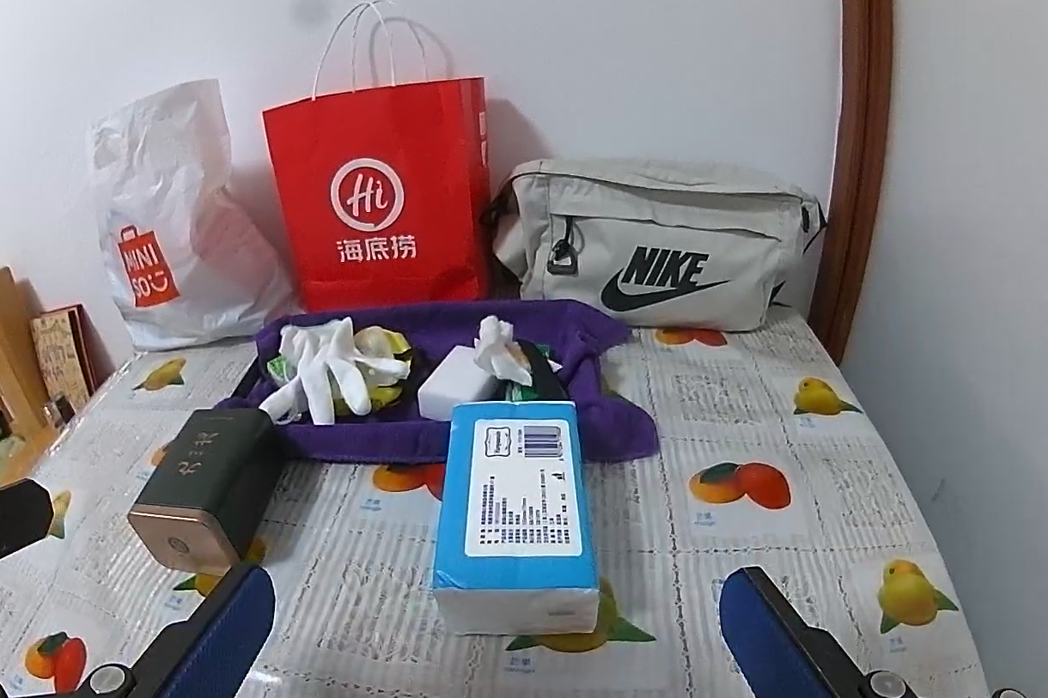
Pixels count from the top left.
what depth is the blue tissue pack at
[1] 307 mm
[2] 602 mm
1
Looking at the picture, what's the actual width of the blue tissue pack?
[1] 133 mm
[2] 87 mm
2
